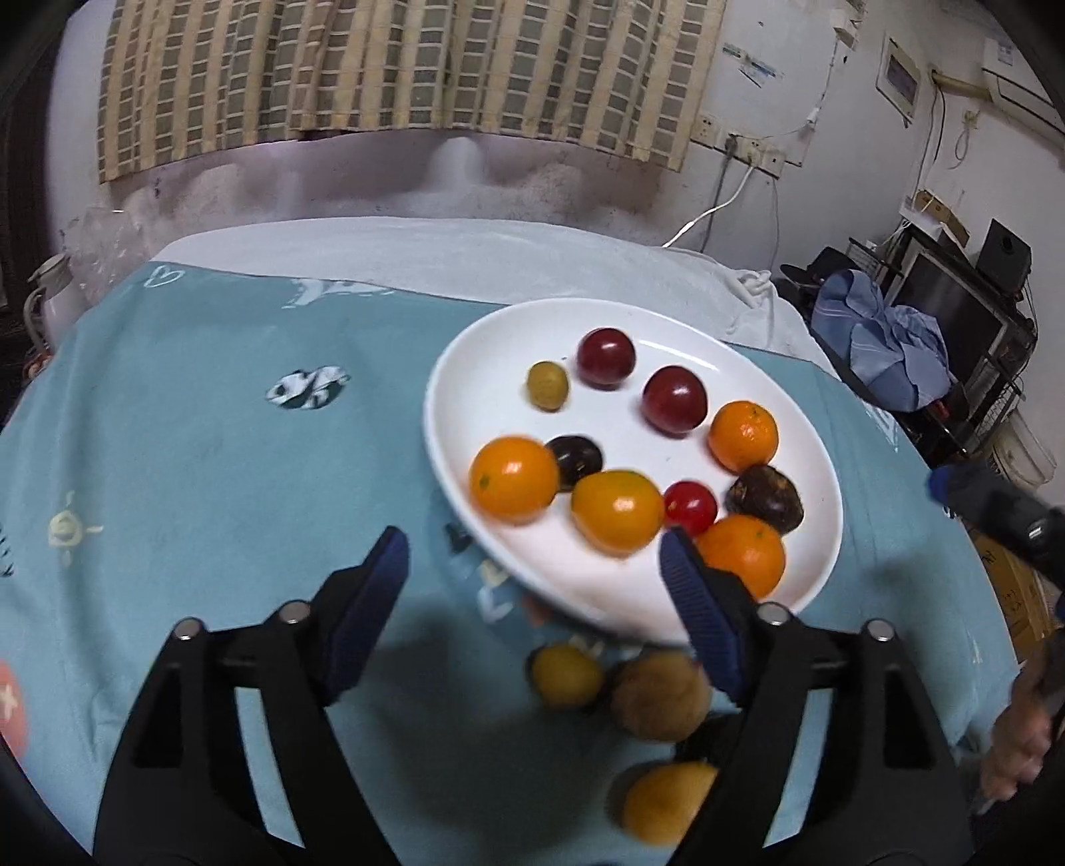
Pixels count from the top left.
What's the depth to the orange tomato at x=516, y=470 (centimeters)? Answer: 16.4 cm
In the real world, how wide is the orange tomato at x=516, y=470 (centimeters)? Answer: 3.7 cm
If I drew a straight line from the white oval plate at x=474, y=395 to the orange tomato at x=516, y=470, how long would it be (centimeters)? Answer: 7.8 cm
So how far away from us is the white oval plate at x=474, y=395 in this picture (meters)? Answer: 0.229 m
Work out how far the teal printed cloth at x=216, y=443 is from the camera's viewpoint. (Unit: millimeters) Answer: 180 mm
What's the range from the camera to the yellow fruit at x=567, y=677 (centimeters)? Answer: 12.6 cm
